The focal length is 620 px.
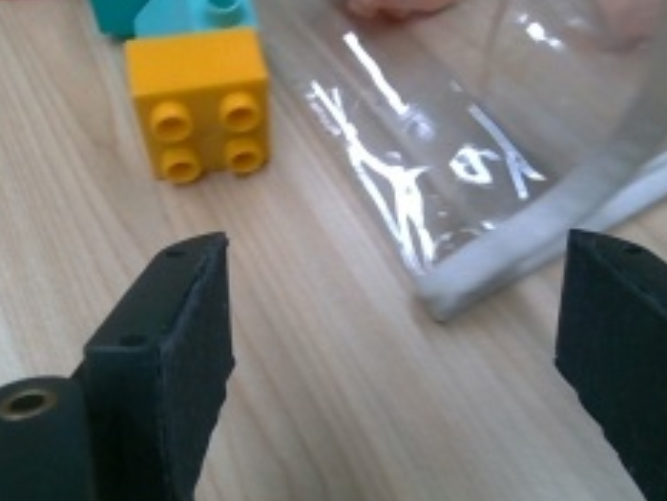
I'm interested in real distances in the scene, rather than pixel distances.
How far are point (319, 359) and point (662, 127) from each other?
86mm

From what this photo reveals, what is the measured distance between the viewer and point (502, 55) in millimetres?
200

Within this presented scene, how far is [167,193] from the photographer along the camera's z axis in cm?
16.5

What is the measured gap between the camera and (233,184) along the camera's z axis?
0.167m

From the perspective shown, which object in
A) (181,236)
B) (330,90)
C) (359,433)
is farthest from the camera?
(330,90)

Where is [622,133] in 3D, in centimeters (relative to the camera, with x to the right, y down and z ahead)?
(5.8, -2.4, 12.3)

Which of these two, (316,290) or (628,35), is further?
(628,35)

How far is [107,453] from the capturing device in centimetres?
6.9

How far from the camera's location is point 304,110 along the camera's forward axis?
0.182 metres

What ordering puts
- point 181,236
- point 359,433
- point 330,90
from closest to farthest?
point 359,433 < point 181,236 < point 330,90

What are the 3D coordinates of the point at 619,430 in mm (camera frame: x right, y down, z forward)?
(39, 24, 84)

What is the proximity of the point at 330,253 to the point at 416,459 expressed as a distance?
0.176 feet

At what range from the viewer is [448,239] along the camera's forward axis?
0.534 ft

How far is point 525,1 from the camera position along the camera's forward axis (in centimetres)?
21.6

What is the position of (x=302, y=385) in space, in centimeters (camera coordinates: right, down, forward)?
(-0.7, 3.0, 14.1)

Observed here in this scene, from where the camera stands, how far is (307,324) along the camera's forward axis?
0.149 meters

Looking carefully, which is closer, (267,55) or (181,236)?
(181,236)

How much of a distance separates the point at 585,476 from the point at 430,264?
0.059 metres

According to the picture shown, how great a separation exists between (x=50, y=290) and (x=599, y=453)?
13.1 centimetres

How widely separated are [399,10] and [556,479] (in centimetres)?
14.5

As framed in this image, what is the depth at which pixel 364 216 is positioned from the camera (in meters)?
0.165

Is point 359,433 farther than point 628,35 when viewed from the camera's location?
No

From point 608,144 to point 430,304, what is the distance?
5.3cm
